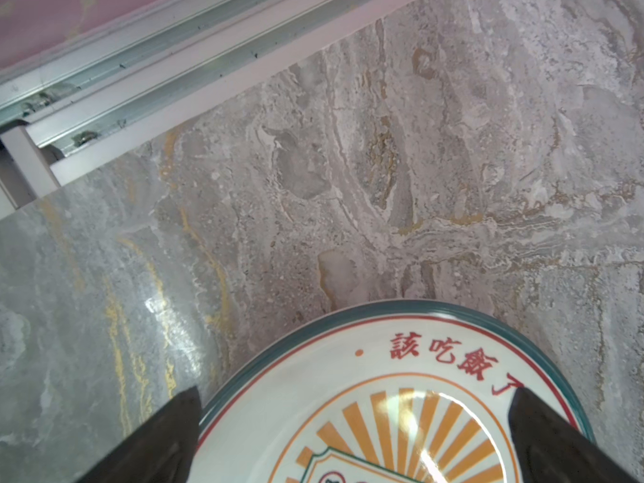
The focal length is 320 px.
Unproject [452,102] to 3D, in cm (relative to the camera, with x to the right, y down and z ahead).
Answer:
(6.6, -6.6, 15.2)

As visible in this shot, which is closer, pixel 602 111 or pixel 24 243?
pixel 24 243

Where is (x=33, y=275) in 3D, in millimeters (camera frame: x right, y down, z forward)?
(-112, 12, 139)

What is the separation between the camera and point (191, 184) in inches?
5.63

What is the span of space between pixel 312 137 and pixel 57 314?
12.4 centimetres

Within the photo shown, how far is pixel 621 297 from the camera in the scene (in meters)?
0.165

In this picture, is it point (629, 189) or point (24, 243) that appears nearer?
point (24, 243)

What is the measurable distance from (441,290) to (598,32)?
6.43 inches

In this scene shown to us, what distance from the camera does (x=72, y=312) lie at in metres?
0.141

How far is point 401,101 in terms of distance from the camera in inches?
5.90

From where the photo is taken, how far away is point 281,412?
5.37 inches

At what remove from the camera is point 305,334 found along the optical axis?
0.129m

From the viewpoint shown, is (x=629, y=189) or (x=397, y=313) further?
(x=629, y=189)

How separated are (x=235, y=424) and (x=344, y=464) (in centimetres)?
5.4

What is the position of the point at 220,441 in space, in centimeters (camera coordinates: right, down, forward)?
(-3.8, 7.1, 13.0)

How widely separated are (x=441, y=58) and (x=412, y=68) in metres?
0.017

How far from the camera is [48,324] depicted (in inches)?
5.54

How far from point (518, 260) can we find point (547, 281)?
0.066 ft

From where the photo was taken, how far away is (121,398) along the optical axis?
0.144 m

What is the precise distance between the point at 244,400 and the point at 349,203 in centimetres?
8.7

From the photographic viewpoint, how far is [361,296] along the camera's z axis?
15.1 cm
